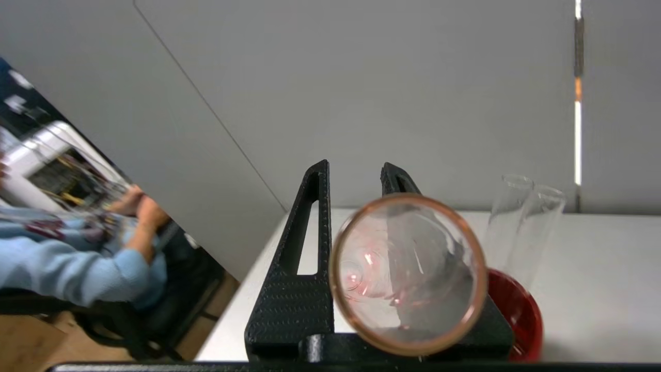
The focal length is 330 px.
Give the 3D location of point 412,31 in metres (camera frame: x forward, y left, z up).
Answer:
(0.285, -0.074, 0.131)

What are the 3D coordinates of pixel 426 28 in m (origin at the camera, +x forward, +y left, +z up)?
(0.279, -0.083, 0.131)

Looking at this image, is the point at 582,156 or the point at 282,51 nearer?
the point at 582,156

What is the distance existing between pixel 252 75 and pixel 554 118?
314 mm

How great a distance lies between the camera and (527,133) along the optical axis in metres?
0.306

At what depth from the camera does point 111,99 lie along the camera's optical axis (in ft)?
1.831

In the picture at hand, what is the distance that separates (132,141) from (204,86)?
0.952ft

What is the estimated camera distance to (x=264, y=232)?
683 millimetres

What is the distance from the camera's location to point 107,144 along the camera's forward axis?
2.273 feet

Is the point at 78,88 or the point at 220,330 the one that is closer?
the point at 220,330

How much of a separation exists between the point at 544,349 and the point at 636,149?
18.3cm

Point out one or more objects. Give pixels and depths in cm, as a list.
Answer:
- dark red cup [519, 315]: 22.4 cm

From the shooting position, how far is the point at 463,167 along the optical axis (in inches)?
14.32

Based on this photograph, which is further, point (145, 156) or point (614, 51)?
point (145, 156)

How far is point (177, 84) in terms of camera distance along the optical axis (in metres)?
0.463

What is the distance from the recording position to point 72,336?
1546 mm

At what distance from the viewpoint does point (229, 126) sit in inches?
18.98
